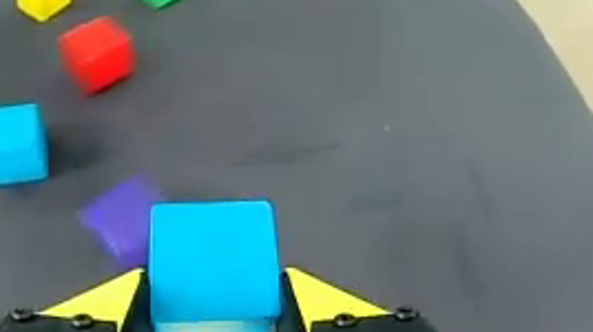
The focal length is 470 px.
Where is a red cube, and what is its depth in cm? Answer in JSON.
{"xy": [96, 49], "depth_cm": 26.9}
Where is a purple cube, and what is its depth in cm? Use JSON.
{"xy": [120, 215], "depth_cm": 20.2}
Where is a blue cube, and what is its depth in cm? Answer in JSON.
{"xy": [12, 131], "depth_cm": 22.3}
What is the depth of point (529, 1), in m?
1.950
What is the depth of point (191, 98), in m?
0.291
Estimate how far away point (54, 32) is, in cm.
31.5
